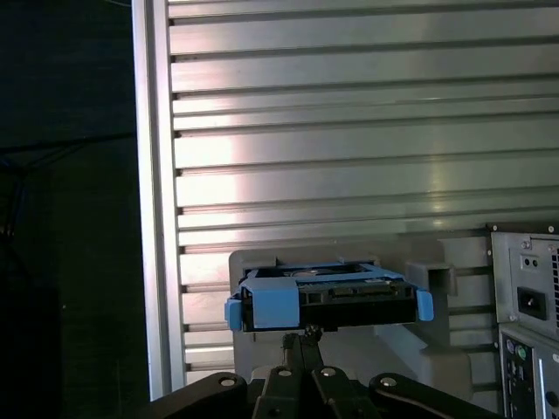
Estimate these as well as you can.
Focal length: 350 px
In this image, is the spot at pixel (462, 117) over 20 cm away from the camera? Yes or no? yes
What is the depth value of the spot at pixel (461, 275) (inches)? 14.0 in
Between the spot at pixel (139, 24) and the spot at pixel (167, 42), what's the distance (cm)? 3.5 cm
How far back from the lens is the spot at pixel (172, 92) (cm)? 36.0 cm
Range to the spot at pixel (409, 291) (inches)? 7.9 in
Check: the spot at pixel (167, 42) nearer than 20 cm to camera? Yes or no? no
